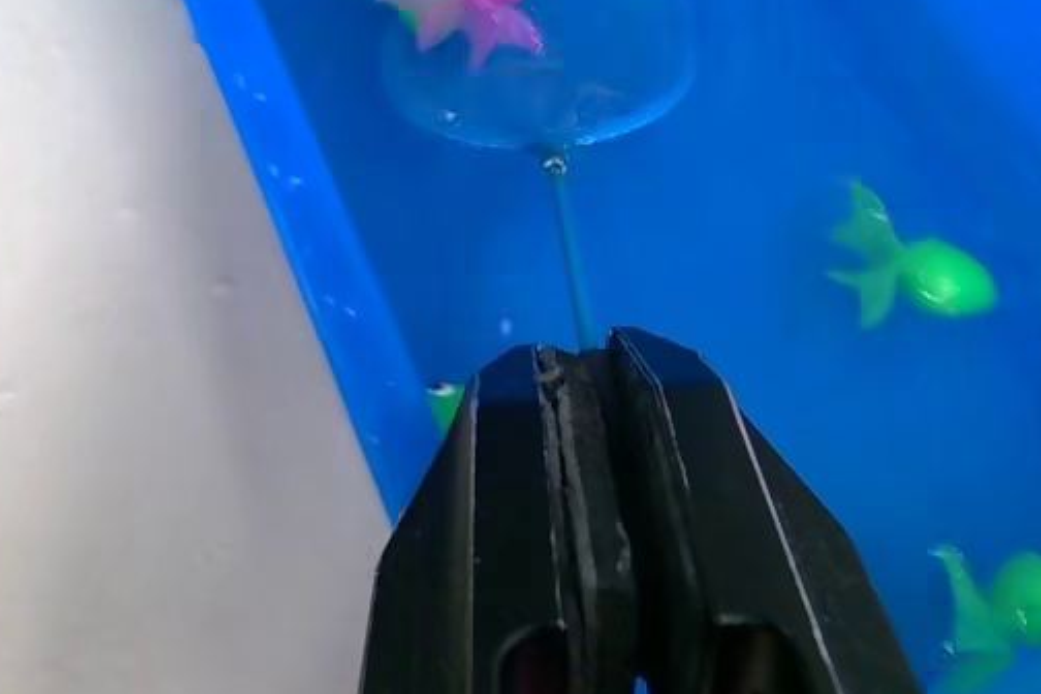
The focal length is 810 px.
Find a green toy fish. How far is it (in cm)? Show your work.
Pixel: (936, 275)
Endpoints: (831, 235), (955, 317)
Size in the image = √((955 - 831)² + (317 - 235)²) = 149 px
Actual size ≈ 3.3 cm
Depth = focal length × actual size / size in the image = 810 × 3.3 / 149 = 17.9 cm
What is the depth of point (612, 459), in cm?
7.6
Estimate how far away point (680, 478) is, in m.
0.064
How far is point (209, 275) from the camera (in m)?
0.174
